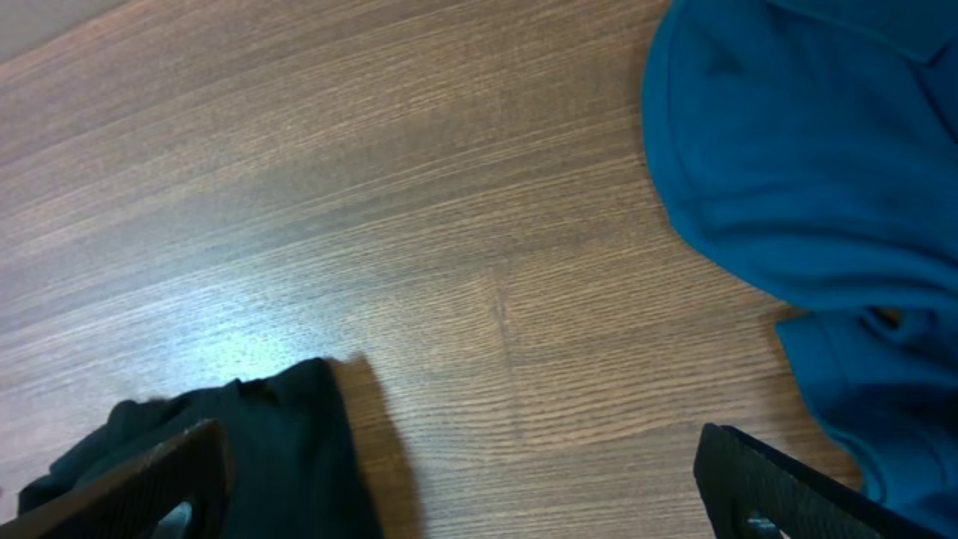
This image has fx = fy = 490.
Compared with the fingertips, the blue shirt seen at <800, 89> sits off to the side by 15 centimetres right.
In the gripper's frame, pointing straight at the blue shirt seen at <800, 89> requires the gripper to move up.
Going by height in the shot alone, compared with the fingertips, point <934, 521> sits lower.
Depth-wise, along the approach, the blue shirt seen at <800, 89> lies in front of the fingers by 17 centimetres.
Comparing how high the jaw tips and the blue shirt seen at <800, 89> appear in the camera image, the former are lower.
